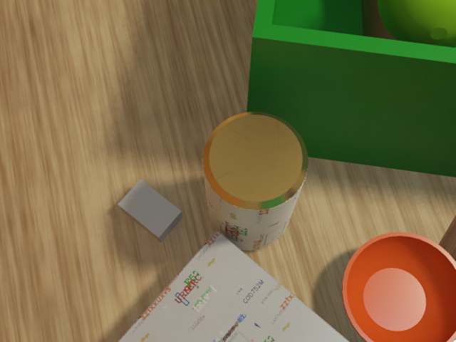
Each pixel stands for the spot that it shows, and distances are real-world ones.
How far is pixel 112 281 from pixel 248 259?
0.379 feet

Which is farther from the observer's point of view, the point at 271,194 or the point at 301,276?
the point at 301,276

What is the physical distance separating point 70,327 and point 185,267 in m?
0.109

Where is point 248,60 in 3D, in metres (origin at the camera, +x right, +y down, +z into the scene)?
(0.018, -0.098, 0.534)

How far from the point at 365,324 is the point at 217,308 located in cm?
11.6

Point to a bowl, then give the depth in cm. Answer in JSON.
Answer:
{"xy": [401, 290], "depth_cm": 46.1}

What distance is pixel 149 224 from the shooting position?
18.28 inches

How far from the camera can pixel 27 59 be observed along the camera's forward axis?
53.4cm

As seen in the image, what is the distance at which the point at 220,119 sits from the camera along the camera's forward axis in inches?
20.26

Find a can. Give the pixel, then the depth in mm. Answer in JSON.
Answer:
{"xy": [253, 177], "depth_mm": 367}

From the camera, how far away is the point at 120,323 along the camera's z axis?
0.456 metres

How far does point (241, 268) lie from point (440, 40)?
0.207 m

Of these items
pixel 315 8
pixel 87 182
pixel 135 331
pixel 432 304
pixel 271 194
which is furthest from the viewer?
pixel 315 8

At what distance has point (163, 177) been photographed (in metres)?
0.496

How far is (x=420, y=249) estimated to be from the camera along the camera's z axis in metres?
0.455

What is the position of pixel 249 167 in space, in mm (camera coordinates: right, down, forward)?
(13, -2, 370)

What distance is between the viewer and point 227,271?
0.420 metres

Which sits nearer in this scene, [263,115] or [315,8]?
[263,115]

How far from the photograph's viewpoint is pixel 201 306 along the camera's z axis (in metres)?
0.411
